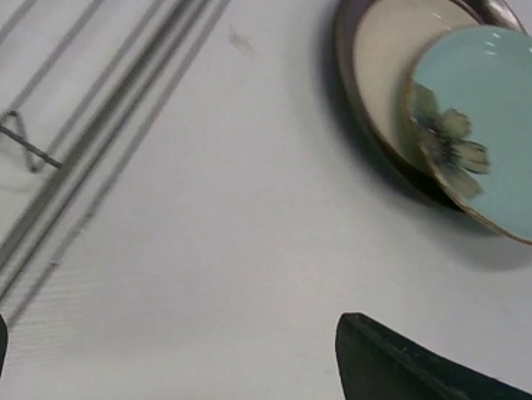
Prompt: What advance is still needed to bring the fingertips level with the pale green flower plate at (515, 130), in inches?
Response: about 11.3 inches

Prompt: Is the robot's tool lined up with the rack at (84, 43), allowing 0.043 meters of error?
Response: no

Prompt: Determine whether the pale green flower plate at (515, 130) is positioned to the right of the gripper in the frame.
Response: yes

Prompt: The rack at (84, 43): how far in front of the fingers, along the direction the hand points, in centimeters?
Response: about 24.9 centimeters

